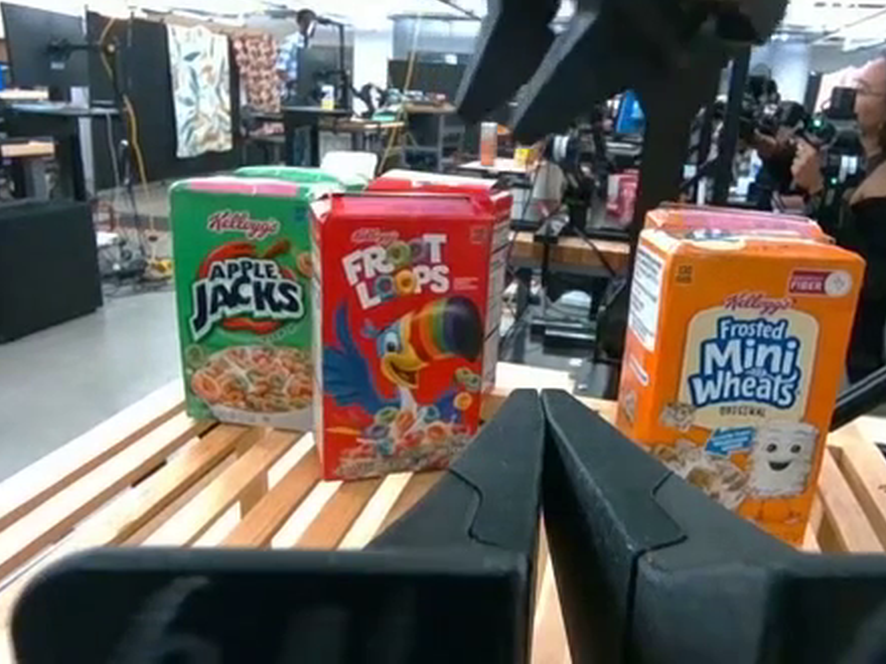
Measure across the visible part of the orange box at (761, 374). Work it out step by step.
Physical size ≈ 8.2 cm
Opposite edges: (623, 353), (840, 387)
Size in the image = √((840 − 623)² + (387 − 353)²) = 220 px
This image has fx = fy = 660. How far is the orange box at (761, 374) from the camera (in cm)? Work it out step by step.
Depth = focal length × physical size / size in the image = 660 × 8.2 / 220 = 24.6 cm
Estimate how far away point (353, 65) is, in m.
4.923
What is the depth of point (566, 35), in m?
0.269
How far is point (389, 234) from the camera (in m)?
0.272
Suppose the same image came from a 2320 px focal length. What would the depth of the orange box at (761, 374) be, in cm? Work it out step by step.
Depth = focal length × physical size / size in the image = 2320 × 8.2 / 220 = 86.5 cm
